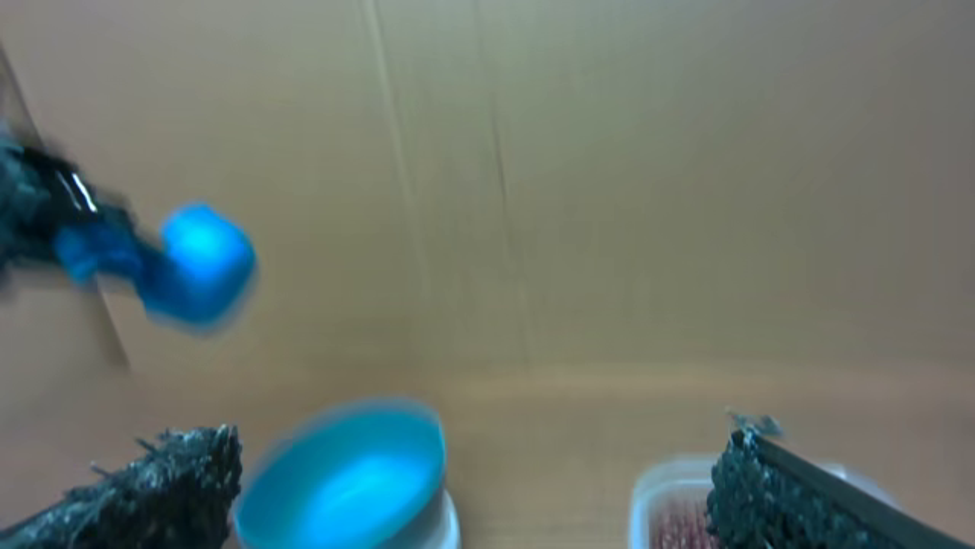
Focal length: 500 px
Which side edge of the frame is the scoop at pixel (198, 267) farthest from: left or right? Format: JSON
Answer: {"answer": "right"}
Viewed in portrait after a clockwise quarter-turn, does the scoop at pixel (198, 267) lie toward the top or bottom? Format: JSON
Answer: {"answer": "top"}
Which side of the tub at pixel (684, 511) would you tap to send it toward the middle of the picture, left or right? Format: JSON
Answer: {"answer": "right"}
